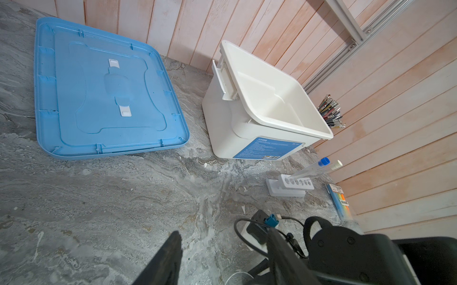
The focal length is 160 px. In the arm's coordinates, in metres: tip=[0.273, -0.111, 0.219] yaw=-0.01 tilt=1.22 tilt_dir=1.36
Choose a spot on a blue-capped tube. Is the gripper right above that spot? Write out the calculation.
Blue-capped tube: pixel (311, 167)
Going straight down, the gripper lands at: (151, 271)
Gap right in the image ~ 0.287 m
Gap up in the image ~ 0.186 m
Image right, in the arm's axes = (cos(yaw), sin(yaw)) = (cos(-0.01), sin(-0.01)) = (1.000, -0.010)
Image up, in the arm's axes = (-sin(yaw), cos(yaw)) = (0.010, 1.000)
Move = gap right * image right + gap up * image up = 0.287 * (1.000, -0.010) + 0.186 * (0.010, 1.000) = (0.289, 0.183) m
New position = tip + move = (0.273, -0.111) + (0.289, 0.183) = (0.562, 0.072) m
Distance to move = sqrt(0.289**2 + 0.183**2) = 0.342 m
Lined up (within 0.02 m)? 0.342 >= 0.02, so no
